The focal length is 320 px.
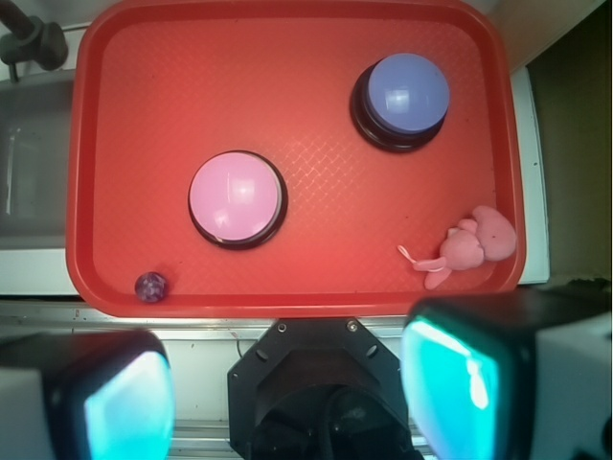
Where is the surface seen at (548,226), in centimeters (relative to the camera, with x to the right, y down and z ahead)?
(25.7, -0.8, 29.8)

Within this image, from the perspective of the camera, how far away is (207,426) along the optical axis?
0.28m

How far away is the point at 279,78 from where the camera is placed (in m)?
0.30

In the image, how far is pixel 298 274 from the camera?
0.29 metres

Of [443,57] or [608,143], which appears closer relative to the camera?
[608,143]

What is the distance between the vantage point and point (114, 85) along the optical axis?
29.4cm

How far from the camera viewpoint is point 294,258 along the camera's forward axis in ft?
0.94

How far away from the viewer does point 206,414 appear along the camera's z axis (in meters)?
0.28

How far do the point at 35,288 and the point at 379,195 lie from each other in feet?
1.10

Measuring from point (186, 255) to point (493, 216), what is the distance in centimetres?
28.1

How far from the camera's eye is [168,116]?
0.29 m

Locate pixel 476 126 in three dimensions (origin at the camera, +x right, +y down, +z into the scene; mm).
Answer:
(181, -106, 298)

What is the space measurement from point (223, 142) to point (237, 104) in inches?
1.50

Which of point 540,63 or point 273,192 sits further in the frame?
point 540,63

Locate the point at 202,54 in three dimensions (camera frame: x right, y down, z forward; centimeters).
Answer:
(-8.5, -17.4, 29.7)

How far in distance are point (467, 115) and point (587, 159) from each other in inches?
4.43

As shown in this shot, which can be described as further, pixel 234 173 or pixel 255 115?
pixel 255 115

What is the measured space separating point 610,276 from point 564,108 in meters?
0.16

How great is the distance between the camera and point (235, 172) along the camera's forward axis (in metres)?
0.26

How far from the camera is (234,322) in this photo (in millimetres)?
280

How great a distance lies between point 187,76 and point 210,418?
12.54 inches
